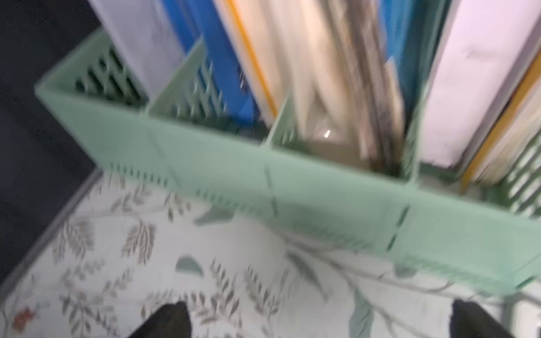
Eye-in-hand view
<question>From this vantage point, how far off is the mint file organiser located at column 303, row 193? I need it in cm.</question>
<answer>Approx. 19.4cm.</answer>
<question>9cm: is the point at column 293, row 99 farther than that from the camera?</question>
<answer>Yep.</answer>
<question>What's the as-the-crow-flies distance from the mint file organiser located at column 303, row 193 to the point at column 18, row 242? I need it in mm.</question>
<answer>Approx. 247mm.</answer>
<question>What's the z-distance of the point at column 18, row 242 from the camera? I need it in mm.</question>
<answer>Approx. 296mm.</answer>
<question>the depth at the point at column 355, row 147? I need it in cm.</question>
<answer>Approx. 22.5cm.</answer>
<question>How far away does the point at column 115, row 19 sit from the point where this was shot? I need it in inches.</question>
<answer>Approx. 8.0in.</answer>
